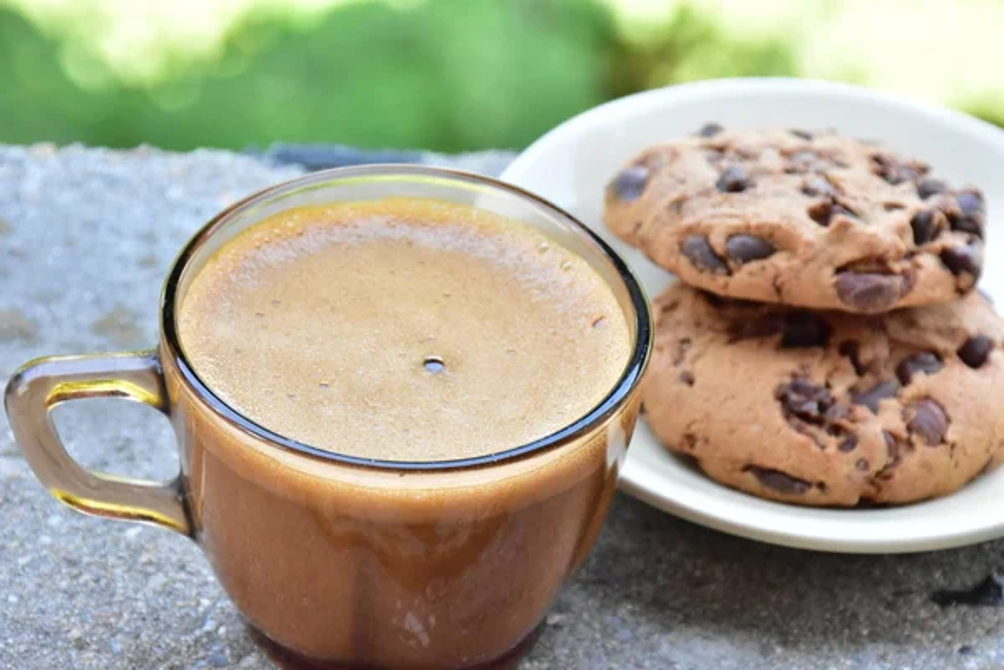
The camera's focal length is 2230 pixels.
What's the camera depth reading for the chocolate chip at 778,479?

Looks like 416 mm.

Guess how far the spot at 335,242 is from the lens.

391 mm from the camera.

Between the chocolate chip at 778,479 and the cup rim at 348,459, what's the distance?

107 mm

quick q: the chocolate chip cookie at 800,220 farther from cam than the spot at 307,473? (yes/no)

yes

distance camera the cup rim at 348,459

Roughly 340 mm.

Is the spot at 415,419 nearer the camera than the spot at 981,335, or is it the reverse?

The nearer one is the spot at 415,419.

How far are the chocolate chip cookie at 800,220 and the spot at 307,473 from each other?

Estimated: 121 mm.

